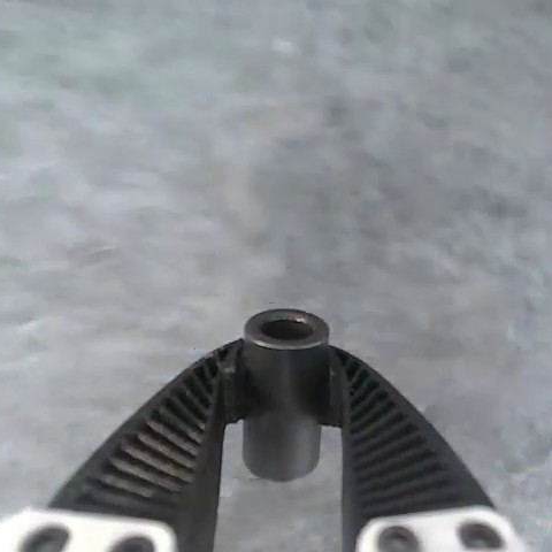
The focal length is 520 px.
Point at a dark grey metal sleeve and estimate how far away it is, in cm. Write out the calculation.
Position in the image: (286, 342)
Endpoints: (286, 309), (286, 480)
Size in the image = 480 − 309 = 171 px
True size ≈ 3.9 cm
Depth = focal length × true size / size in the image = 520 × 3.9 / 171 = 11.9 cm
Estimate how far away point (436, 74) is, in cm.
14.5
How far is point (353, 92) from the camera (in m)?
0.144
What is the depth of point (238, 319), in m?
0.153
